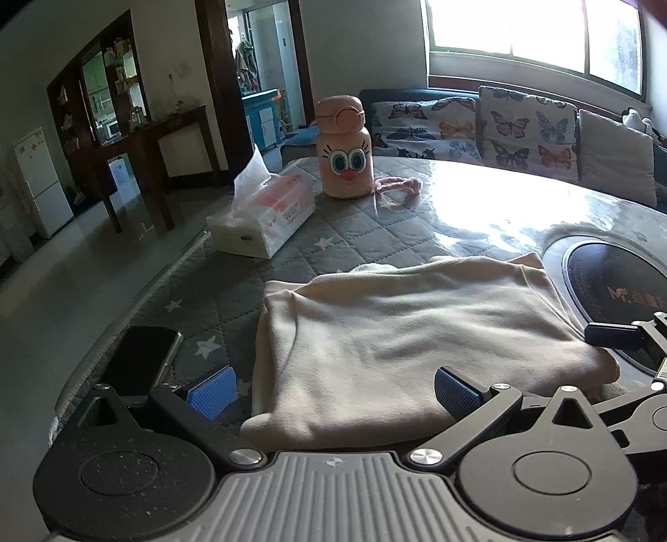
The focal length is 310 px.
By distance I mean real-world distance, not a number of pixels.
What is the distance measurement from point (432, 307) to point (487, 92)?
177.6 cm

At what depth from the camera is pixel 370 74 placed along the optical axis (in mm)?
1640

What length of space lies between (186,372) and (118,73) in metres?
3.843

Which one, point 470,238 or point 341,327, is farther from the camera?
point 470,238

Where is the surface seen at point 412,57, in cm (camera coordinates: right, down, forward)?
(47.6, -148.5, 149.5)

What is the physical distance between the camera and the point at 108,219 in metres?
2.639

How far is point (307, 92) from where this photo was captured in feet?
6.084

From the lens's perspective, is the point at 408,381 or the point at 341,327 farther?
the point at 341,327

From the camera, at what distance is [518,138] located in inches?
53.42

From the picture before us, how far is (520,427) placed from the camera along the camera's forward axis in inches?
3.18

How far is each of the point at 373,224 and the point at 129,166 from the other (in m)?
4.464

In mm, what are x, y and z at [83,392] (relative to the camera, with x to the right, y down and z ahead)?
(-261, 103, 228)

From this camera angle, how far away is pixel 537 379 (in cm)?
17.3

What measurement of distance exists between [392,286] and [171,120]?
2.488 m

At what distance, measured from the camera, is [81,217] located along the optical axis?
297.5 cm

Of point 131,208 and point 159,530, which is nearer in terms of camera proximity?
point 159,530

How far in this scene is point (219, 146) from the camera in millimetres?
2347
